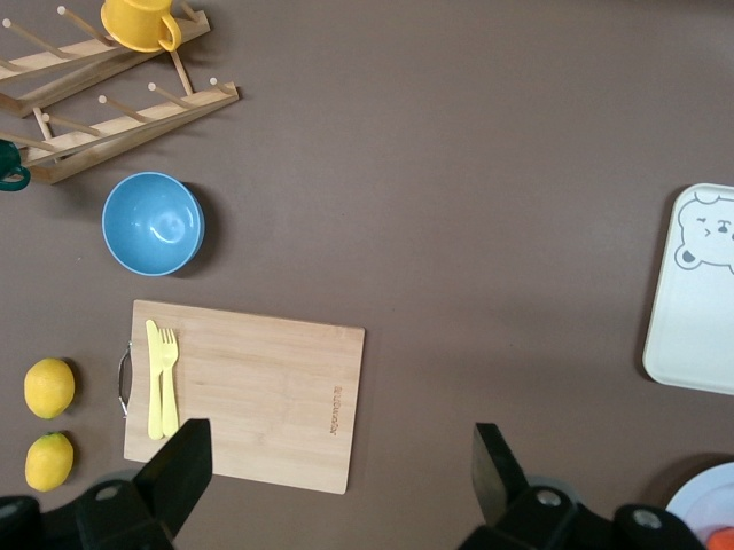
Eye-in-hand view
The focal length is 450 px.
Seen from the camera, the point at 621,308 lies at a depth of 59.2 cm.
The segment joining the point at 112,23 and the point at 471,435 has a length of 70.6 cm.
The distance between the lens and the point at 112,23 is 53.9 cm.
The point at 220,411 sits 62.9 cm from the camera.
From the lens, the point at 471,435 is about 61.9 cm away.
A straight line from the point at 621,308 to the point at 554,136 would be 24.6 cm long.
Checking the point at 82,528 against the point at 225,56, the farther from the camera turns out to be the point at 225,56.
